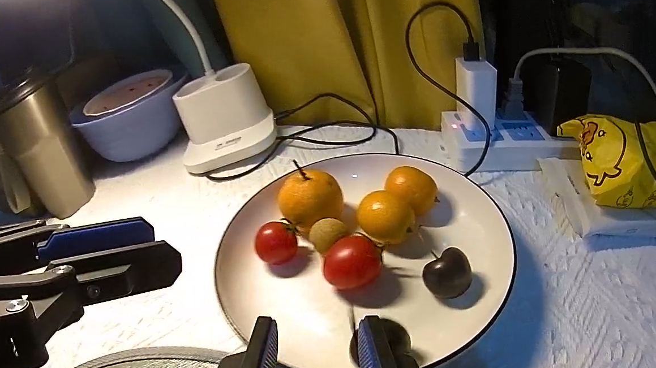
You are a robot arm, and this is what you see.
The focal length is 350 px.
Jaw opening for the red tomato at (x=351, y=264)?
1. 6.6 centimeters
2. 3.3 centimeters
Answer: 2
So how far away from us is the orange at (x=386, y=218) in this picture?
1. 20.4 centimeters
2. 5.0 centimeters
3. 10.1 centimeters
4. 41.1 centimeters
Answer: 1
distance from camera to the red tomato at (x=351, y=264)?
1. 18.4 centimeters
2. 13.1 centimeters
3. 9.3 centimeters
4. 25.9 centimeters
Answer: 1
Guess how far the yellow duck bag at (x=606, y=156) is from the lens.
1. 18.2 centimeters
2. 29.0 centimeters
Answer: 1
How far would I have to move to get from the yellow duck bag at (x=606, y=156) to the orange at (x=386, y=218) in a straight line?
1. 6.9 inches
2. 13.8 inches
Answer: 1
